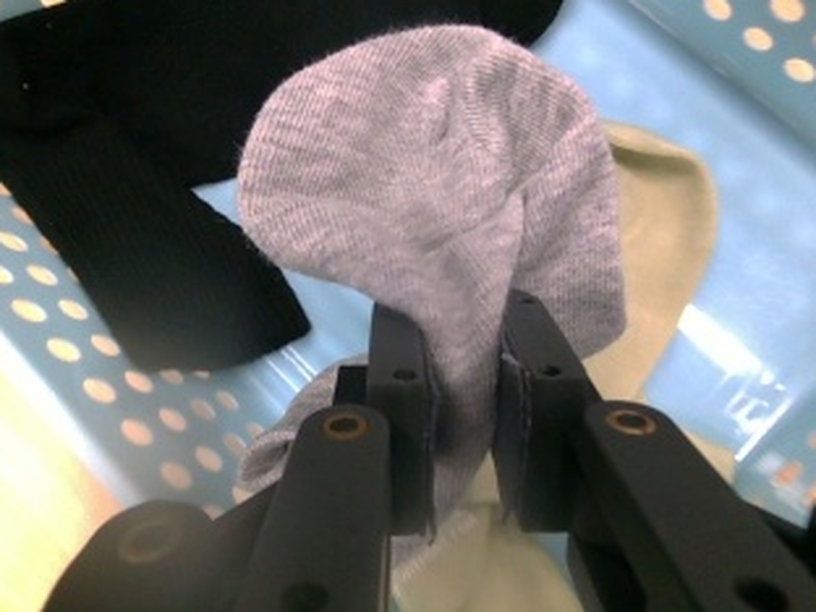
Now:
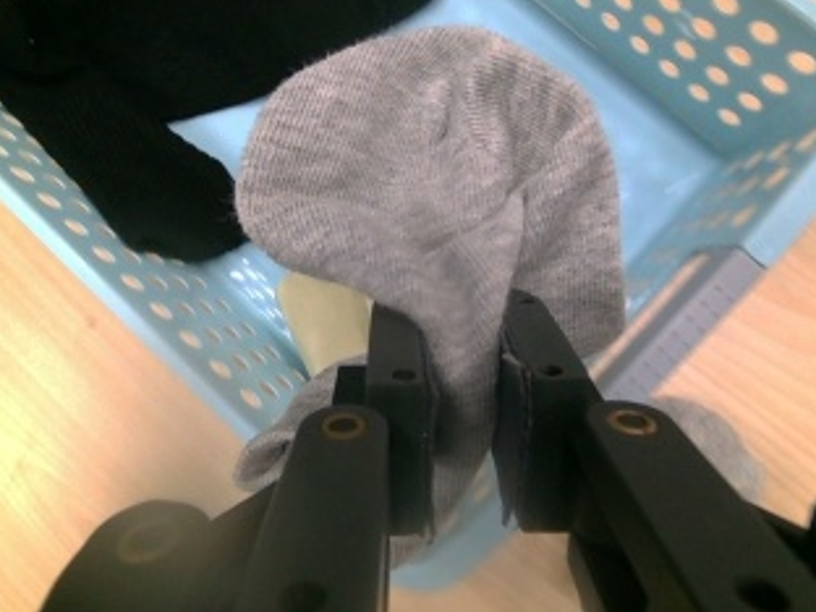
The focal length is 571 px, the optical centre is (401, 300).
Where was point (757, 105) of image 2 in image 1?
out of view
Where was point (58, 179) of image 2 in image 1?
[49, 271]
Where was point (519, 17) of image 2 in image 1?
[652, 57]
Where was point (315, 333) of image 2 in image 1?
hidden
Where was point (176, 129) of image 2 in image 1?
[204, 195]
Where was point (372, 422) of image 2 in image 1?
on the gripper
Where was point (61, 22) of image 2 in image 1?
[65, 61]
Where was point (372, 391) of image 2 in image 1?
on the gripper
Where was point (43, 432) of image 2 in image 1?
[28, 566]
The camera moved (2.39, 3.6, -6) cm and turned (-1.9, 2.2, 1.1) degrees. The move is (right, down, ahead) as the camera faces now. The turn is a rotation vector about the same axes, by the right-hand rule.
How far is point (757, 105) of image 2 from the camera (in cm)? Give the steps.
Same point in image 1: out of view, so can't triangulate
Depth ≈ 20.3 cm
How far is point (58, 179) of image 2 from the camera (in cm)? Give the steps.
Same point in image 1: (49, 271)
Lens distortion: small
Corrected for the turn = (49, 271) rotated by (1.9, -2.2, -1.1) degrees = (17, 258)
Parallax in y = 258 - 179 = 79 px
Pixels from centre = 258 - 300 = -42 px
Depth = (focal length · move down - pixels from centre · move ahead) / parallax = (571 · 3.6 - (-42) · (-6)) / 79 = (2055.6 - 252) / 79 = 1803.6 / 79 = 22.8 cm
